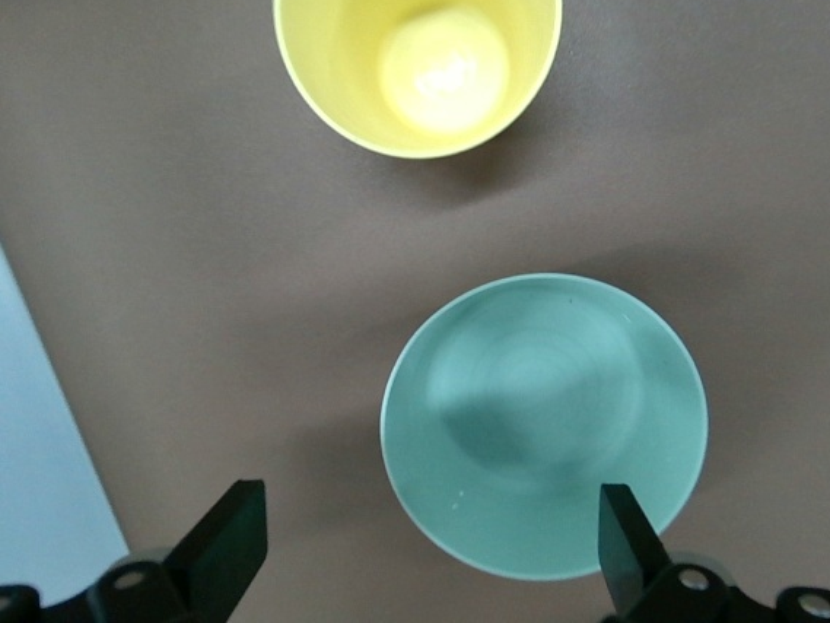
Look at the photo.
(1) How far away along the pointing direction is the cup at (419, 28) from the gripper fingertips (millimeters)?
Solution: 57 mm in the pointing direction.
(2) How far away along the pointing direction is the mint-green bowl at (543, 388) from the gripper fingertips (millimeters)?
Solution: 80 mm in the pointing direction.
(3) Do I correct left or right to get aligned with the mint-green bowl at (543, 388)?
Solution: Right.
